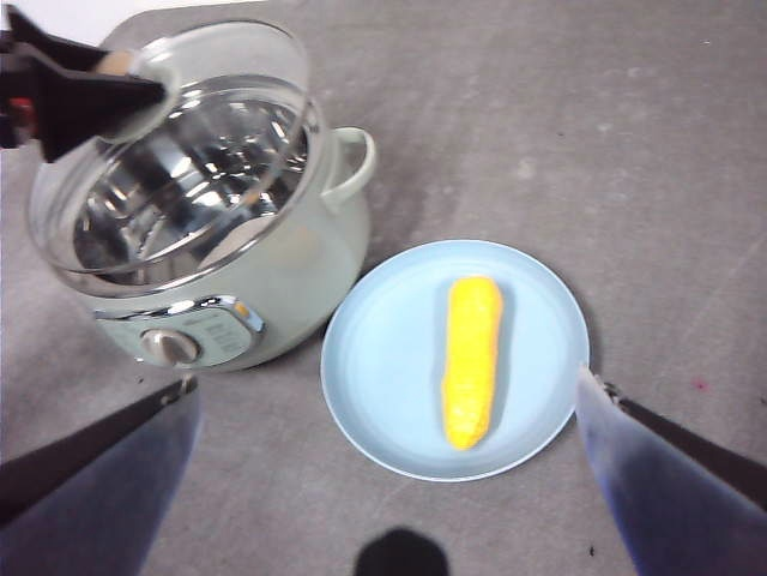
Trimming the image from the bottom edge upward, which of the lid or the steamer stays visible longer?
the lid

Which side of the frame, left or right, is free of the lid?
right

Calling sorted(objects, key=lambda o: o.y) on pixel coordinates with y pointing down, which is last, the lid or the corn?
the corn

The arm must reach the corn, starting from the steamer; which direction across the image is that, left or right?
right

Measured horizontally, which is nearer the left border of the photo: the steamer or the corn?
the steamer

